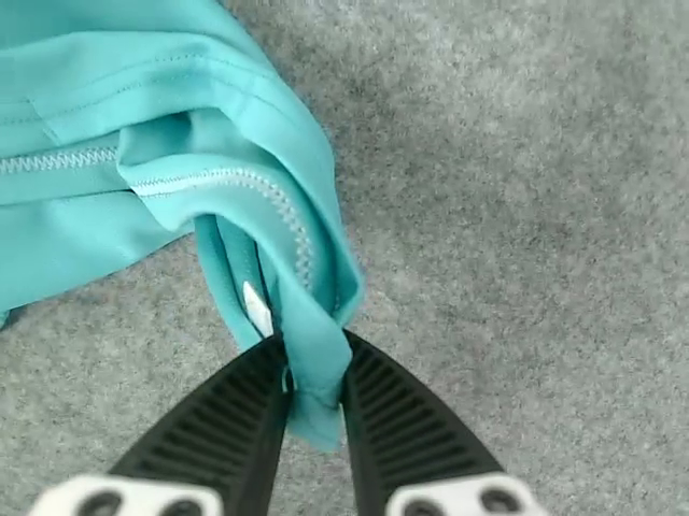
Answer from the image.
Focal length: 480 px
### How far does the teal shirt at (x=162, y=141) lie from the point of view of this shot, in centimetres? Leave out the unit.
17.7

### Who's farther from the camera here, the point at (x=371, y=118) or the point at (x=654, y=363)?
point at (x=654, y=363)

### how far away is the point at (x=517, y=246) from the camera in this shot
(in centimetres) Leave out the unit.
24.1

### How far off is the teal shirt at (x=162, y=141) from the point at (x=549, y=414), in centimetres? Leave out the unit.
23.7

